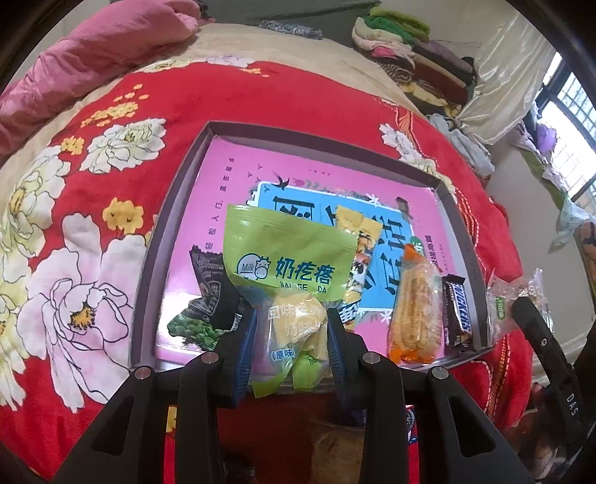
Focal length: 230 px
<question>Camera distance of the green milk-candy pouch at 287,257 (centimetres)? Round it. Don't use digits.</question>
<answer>eleven centimetres</answer>
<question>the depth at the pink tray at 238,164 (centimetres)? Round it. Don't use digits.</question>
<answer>twenty-one centimetres</answer>
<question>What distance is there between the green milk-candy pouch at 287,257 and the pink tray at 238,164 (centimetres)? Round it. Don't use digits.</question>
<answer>fourteen centimetres</answer>
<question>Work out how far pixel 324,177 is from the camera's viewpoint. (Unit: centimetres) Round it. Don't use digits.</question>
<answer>twenty-three centimetres</answer>
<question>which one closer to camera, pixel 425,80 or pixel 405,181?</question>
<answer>pixel 405,181</answer>
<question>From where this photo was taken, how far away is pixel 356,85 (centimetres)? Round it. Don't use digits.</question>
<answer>fifty centimetres</answer>
